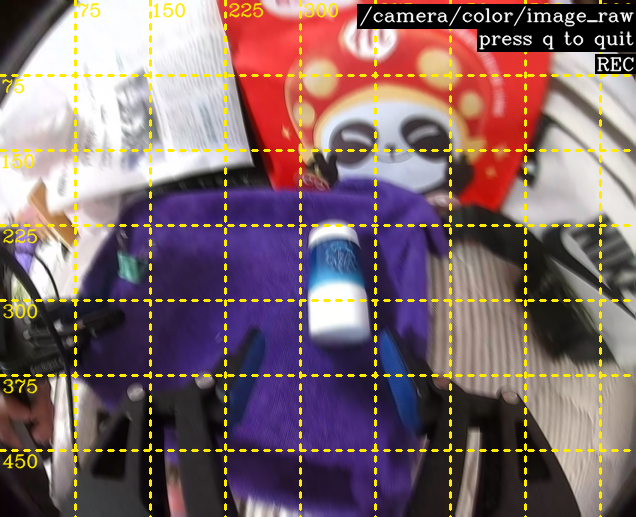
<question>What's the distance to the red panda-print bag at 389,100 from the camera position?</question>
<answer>132 mm</answer>
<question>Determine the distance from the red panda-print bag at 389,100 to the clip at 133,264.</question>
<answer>270 mm</answer>
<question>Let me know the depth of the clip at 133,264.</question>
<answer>196 mm</answer>
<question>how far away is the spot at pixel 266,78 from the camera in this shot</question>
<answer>135 mm</answer>
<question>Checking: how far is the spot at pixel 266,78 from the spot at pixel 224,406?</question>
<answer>196 mm</answer>
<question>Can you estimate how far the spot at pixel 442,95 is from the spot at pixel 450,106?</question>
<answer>10 mm</answer>
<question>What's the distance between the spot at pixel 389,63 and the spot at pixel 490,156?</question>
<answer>103 mm</answer>
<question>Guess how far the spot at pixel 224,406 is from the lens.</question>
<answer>65 mm</answer>
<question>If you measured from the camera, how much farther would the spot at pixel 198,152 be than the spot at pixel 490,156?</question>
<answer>42 mm</answer>
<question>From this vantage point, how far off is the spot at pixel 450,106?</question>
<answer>121 mm</answer>
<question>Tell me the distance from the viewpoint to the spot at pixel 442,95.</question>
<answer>117 mm</answer>
